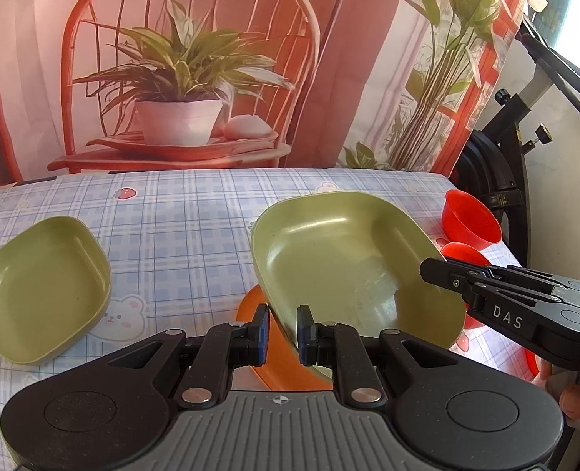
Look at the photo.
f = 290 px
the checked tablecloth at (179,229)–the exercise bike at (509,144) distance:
34.2 inches
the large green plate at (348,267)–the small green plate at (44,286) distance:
11.5 inches
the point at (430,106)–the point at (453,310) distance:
21.7 inches
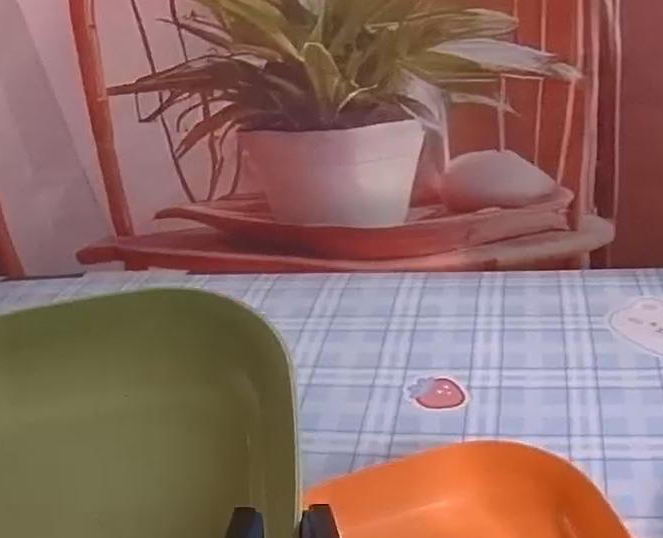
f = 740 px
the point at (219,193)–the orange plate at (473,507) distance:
15.6 inches
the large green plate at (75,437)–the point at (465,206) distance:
17.6 inches
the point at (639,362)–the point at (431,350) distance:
4.7 inches
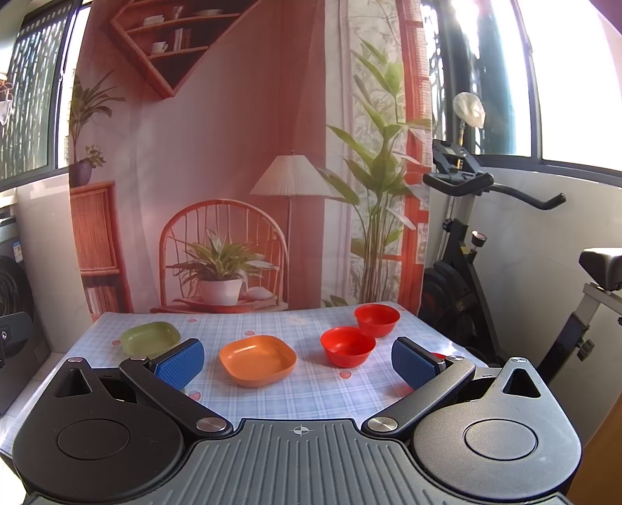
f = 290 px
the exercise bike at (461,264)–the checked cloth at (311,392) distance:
29.7 inches
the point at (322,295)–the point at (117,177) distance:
31.3 inches
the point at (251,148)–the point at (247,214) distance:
7.9 inches
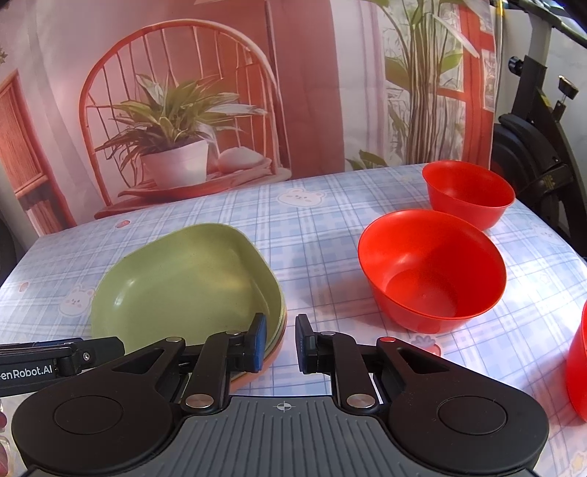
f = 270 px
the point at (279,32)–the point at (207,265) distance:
16.6 inches
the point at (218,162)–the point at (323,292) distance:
15.3 inches
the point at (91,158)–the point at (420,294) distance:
25.3 inches
